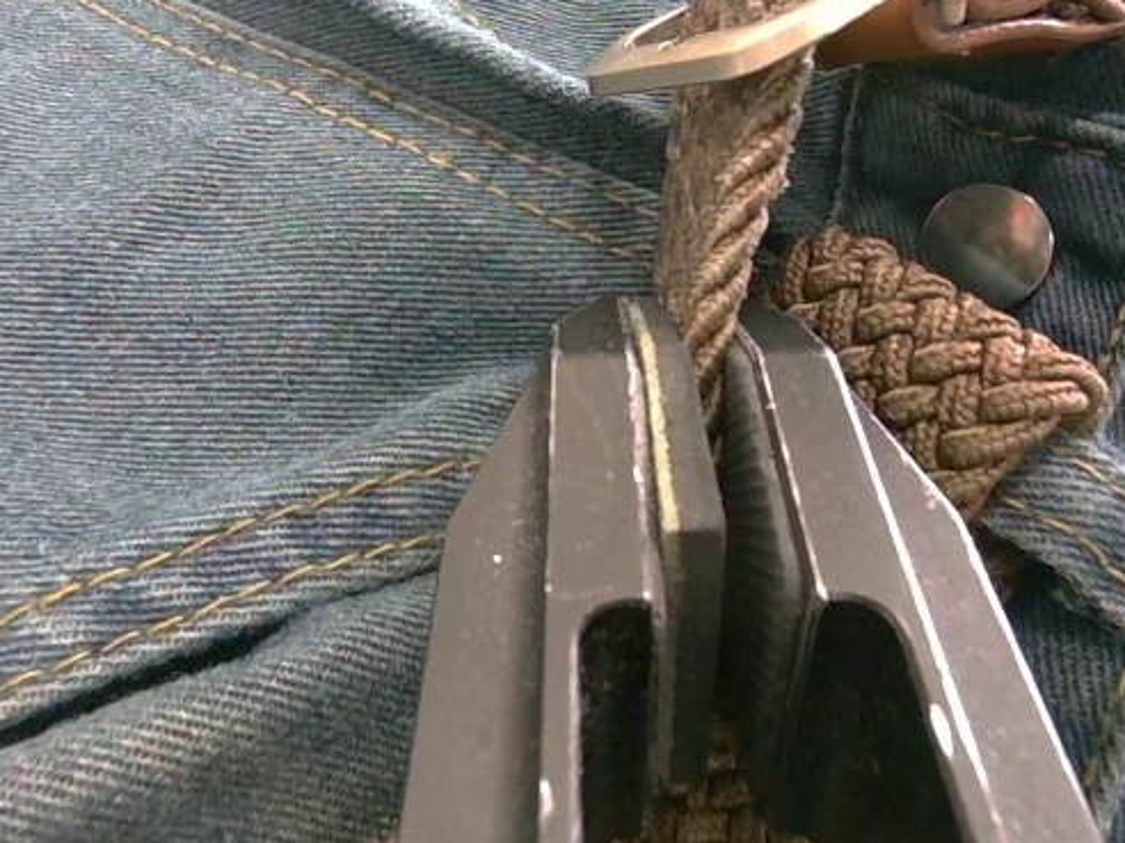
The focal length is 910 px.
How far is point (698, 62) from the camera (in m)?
0.077
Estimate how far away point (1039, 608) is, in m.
0.085
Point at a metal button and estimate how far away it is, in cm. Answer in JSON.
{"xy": [984, 236], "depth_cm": 10.4}
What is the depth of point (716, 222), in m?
0.077
